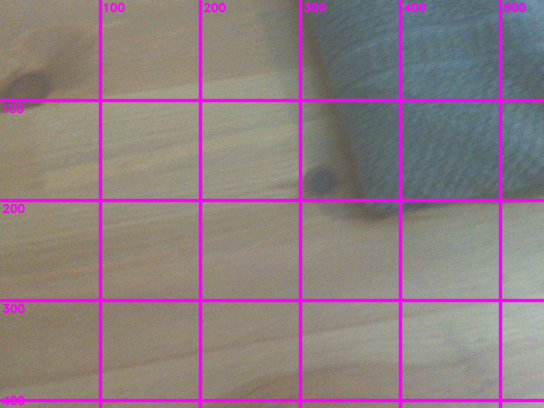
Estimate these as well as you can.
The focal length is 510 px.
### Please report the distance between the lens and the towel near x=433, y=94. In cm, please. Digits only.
25.0

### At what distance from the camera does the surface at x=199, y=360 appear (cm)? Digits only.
23.4

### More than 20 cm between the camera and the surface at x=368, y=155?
yep

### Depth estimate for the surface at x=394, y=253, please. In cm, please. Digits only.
24.8

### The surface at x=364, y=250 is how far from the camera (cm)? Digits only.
24.8

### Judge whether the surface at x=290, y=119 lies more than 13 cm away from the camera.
yep

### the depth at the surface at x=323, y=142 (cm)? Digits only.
26.1

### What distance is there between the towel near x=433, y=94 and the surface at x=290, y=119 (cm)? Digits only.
7.1

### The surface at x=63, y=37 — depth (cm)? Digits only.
26.9

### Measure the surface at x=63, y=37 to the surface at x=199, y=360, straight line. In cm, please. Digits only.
17.8

